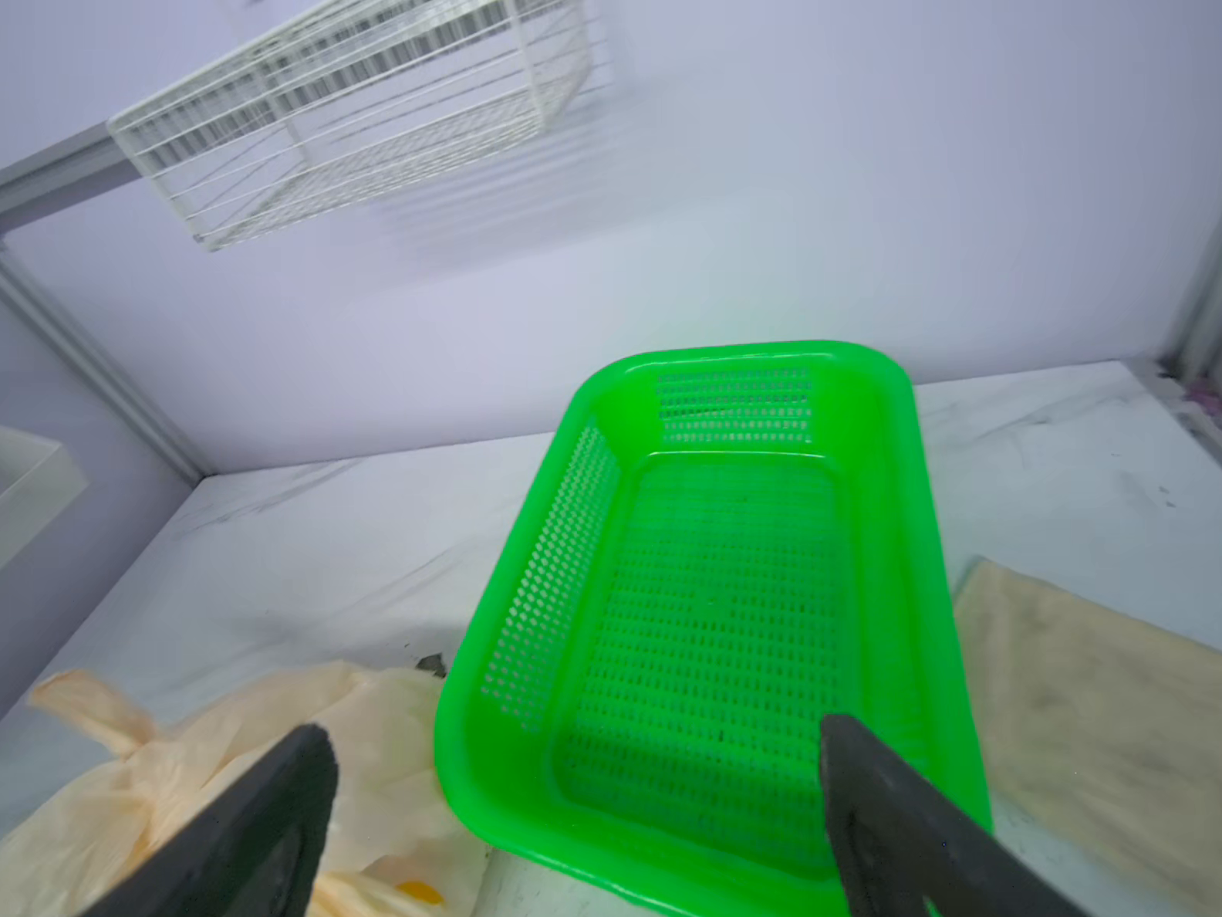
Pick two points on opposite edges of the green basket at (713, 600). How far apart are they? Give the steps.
True span ≈ 27.7 cm
Opposite edges: (445, 687), (950, 605)
Span in pixels = √((950 - 445)² + (687 - 605)²) = 512 px
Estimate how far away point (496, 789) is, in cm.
28.5
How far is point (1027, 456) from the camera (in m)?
0.41
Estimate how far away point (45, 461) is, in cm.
53.1
